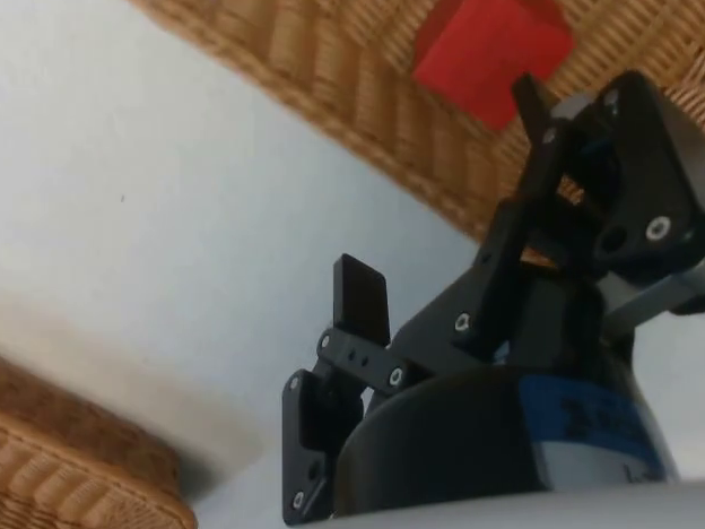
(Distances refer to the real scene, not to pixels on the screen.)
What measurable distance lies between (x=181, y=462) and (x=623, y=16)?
482mm

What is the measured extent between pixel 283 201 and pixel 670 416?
353 millimetres

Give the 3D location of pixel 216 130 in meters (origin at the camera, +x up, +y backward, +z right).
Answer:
(0.077, -0.397, -0.078)

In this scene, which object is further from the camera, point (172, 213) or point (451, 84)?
point (172, 213)

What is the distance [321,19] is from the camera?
1.108 feet

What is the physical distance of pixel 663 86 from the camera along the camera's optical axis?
0.36m

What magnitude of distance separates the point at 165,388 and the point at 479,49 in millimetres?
368

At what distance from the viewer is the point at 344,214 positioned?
0.43 meters

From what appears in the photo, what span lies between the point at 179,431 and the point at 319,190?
0.879 ft

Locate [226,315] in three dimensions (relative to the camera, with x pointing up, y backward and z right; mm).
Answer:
(-37, -487, -89)

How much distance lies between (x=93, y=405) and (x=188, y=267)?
6.81 inches

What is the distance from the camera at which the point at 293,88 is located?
0.31 meters

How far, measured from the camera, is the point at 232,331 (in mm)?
497

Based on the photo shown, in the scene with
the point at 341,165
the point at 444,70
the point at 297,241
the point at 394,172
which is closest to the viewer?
the point at 444,70

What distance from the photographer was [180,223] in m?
0.44

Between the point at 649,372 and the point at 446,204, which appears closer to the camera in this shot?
the point at 446,204

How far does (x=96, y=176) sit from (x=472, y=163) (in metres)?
0.22

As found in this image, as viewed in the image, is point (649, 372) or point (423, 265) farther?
point (649, 372)

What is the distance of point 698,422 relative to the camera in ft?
1.79

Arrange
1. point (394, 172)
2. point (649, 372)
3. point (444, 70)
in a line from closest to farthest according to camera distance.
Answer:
1. point (444, 70)
2. point (394, 172)
3. point (649, 372)

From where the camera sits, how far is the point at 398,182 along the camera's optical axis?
0.34 m

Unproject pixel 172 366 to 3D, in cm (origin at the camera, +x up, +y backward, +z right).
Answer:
(-7.8, -52.2, -13.6)

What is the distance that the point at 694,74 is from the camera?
348 millimetres
